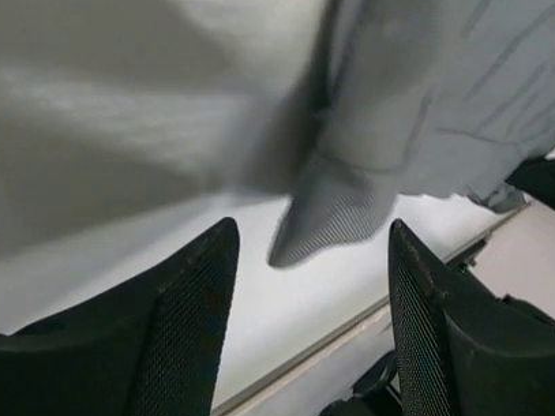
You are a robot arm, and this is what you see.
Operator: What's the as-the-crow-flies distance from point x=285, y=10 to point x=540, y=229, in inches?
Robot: around 34.4 inches
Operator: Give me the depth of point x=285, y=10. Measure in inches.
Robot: around 4.7 inches
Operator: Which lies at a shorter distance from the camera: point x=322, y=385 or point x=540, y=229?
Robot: point x=322, y=385
